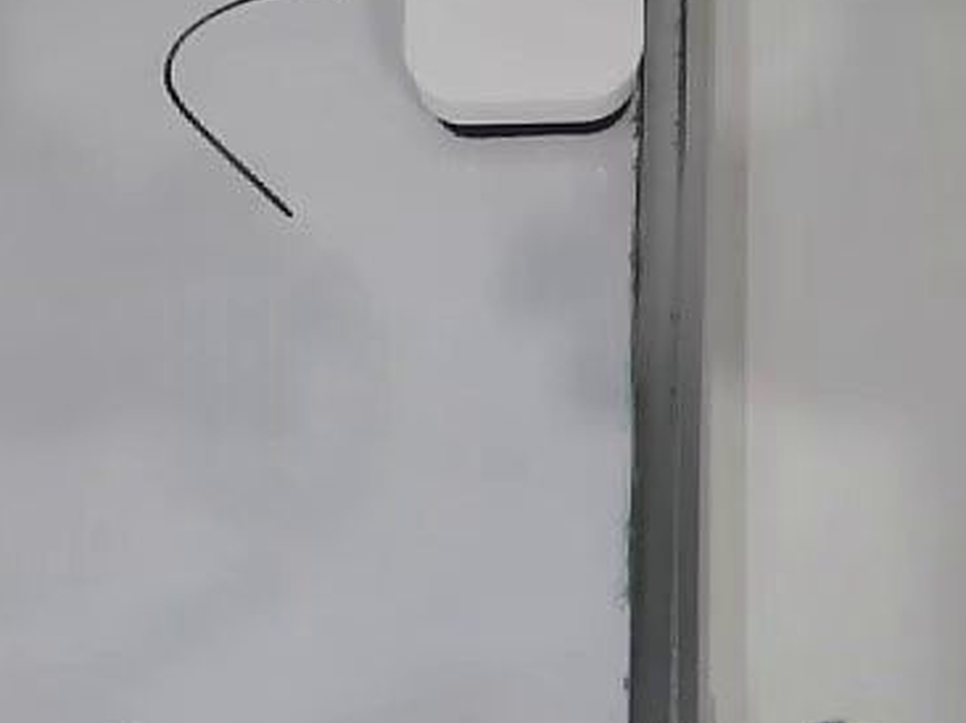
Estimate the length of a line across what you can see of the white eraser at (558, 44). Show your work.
Physical size ~ 6.0 cm
Endpoints: (405, 44), (642, 44)
Size in pixels = 642 - 405 = 237 px
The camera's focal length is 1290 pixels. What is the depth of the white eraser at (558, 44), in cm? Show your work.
Depth = focal length * physical size / size in pixels = 1290 * 6.0 / 237 = 32.7 cm
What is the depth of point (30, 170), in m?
0.359
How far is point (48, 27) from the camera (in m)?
0.368
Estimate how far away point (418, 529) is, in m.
0.328
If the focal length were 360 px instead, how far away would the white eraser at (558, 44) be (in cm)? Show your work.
Depth = focal length * physical size / size in pixels = 360 * 6.0 / 237 = 9.1 cm
